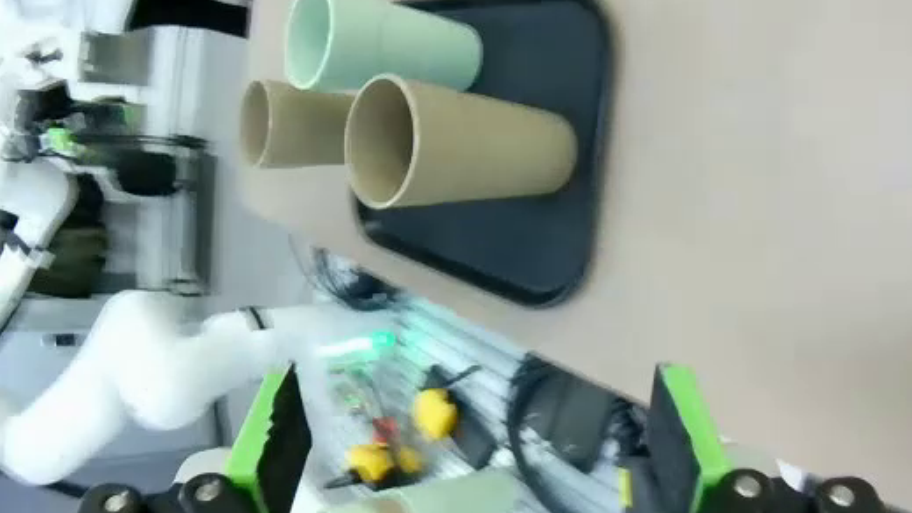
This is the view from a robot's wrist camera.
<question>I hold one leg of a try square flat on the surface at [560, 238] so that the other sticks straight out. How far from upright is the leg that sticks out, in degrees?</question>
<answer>3°</answer>
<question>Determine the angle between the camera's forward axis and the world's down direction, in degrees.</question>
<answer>50°</answer>
